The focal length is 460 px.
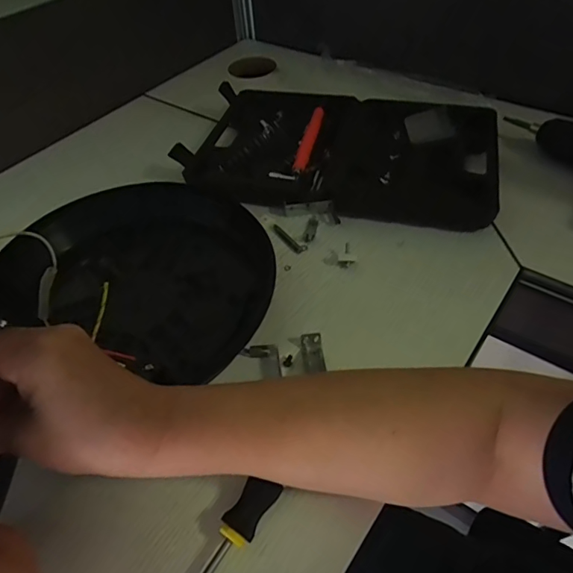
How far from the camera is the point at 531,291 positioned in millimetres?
437

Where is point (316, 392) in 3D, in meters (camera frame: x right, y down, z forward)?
(0.018, 0.062, 0.268)

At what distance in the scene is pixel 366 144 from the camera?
549 millimetres

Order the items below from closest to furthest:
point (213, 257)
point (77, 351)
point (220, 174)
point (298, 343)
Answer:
1. point (77, 351)
2. point (298, 343)
3. point (213, 257)
4. point (220, 174)

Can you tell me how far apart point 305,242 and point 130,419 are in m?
0.282

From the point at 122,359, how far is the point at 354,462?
194mm

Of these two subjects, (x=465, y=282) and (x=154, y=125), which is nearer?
(x=465, y=282)

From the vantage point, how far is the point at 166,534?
299 millimetres

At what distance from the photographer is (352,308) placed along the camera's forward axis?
41.7 centimetres

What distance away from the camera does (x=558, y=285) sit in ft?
1.367

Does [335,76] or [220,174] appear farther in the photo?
[335,76]

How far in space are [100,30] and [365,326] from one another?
597 millimetres

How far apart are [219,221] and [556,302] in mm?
336

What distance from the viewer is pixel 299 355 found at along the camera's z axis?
14.92 inches

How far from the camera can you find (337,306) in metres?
0.420

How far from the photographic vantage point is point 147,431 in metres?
0.226

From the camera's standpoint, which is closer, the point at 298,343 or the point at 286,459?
the point at 286,459

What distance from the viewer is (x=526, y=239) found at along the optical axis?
48.7 centimetres

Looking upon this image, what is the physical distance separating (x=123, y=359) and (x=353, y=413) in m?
0.189

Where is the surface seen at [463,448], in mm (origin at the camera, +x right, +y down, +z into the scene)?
(103, 94, 266)

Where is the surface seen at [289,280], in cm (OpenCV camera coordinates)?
(0.3, -0.5, 43.9)

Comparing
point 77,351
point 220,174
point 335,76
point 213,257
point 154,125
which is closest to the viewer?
point 77,351

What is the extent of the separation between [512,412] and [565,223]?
0.283 m
